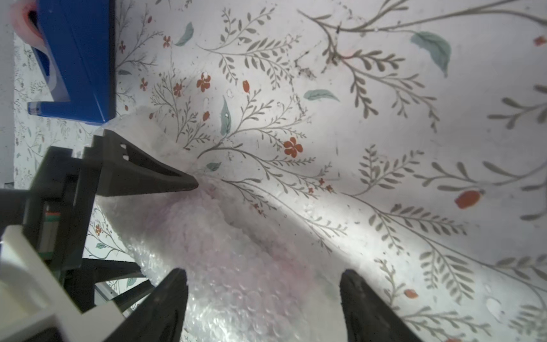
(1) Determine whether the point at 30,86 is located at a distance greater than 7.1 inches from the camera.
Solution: yes
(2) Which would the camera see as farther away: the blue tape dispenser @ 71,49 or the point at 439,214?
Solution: the blue tape dispenser @ 71,49
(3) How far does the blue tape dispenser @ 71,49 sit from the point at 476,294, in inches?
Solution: roughly 15.3 inches
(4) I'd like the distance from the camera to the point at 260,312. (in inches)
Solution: roughly 4.8 inches
